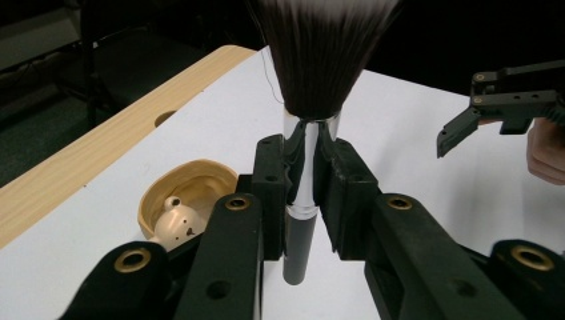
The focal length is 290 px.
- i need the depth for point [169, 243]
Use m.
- 0.168 metres
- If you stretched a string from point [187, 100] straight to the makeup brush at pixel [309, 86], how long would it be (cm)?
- 42.5 centimetres
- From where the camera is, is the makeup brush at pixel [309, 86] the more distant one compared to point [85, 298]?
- yes
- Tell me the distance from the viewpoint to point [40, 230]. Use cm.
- 27.6 centimetres
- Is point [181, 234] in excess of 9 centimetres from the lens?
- yes
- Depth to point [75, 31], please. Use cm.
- 136.3 centimetres
